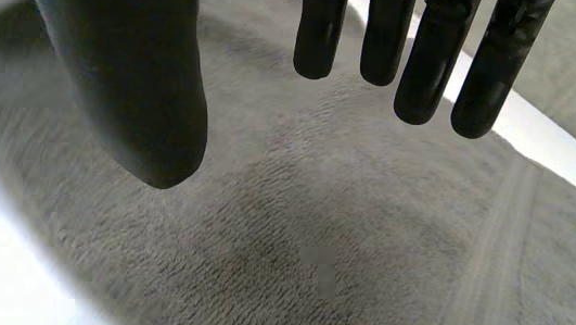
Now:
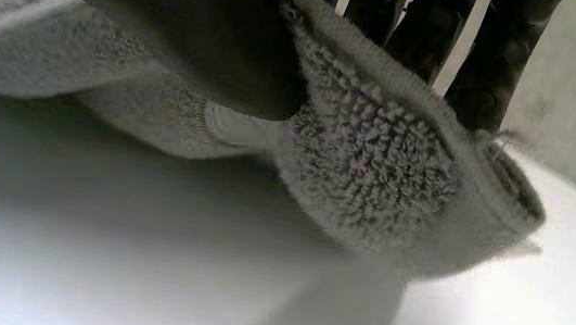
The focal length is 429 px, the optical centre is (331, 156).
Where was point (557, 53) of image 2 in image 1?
out of view
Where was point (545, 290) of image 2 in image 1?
out of view
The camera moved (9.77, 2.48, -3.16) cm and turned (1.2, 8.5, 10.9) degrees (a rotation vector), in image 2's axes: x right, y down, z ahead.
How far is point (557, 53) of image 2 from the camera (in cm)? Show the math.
Same point in image 1: out of view, so can't triangulate
Depth ~ 58.2 cm
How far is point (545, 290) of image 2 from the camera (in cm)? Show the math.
Same point in image 1: out of view, so can't triangulate
Depth ~ 38.3 cm
